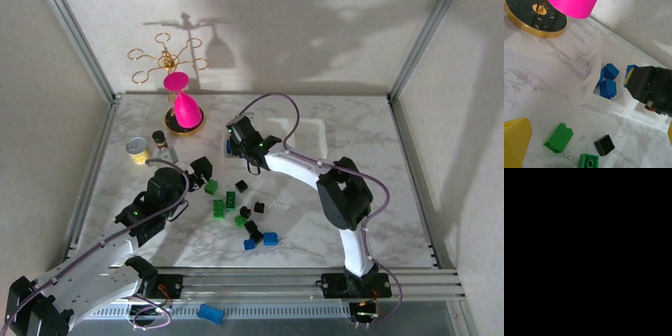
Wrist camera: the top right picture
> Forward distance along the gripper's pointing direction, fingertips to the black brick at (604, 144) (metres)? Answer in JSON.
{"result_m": 0.120}
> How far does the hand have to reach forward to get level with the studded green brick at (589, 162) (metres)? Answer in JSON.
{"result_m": 0.082}
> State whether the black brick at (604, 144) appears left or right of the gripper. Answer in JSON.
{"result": "right"}
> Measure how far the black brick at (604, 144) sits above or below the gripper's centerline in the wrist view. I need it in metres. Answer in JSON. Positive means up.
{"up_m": -0.182}
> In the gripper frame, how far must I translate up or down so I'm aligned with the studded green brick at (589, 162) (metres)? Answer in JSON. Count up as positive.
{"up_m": -0.184}
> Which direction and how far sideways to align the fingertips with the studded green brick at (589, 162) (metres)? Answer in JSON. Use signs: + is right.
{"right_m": -0.020}
